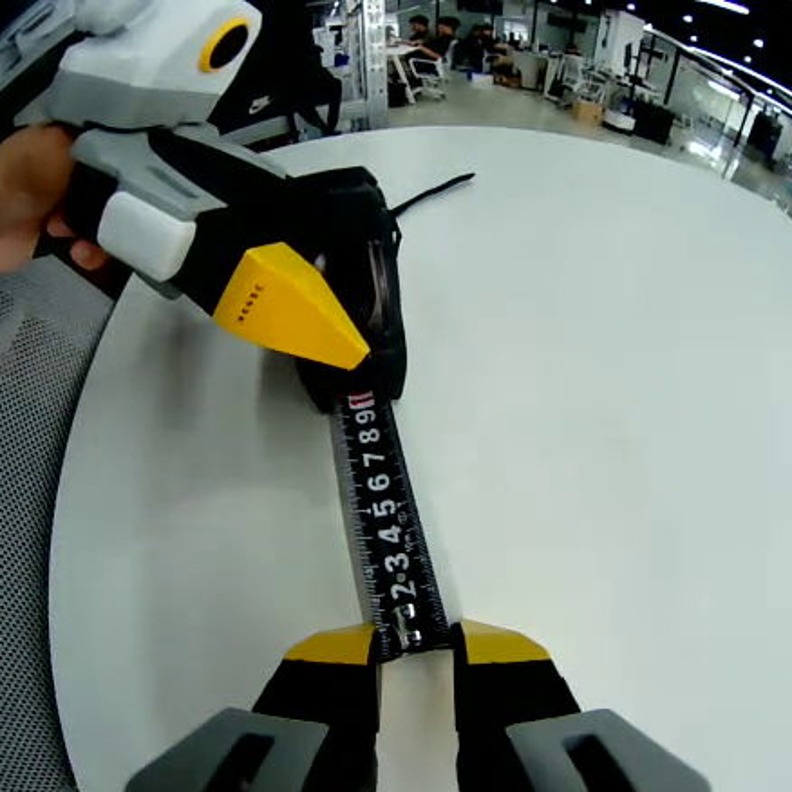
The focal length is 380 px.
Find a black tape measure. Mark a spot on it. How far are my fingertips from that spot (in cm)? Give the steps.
Where the fingertips would meet: at (415, 619), depth: about 12.5 cm
Black tape measure: at (396, 574), depth: about 12.0 cm
Forward = object depth - fingertip depth = 12.0 - 12.5 = -0.5 cm
Right of the fingertips: about -0.6 cm
Down from the fingertips: about -1.9 cm
Total distance = sqrt(forward^2 + right^2 + down^2) = sqrt((-0.5)^2 + (-0.6)^2 + (-1.9)^2) = 2.1 cm
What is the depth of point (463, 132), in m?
0.370
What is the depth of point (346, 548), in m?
0.141
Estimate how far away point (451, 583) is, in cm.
13.4
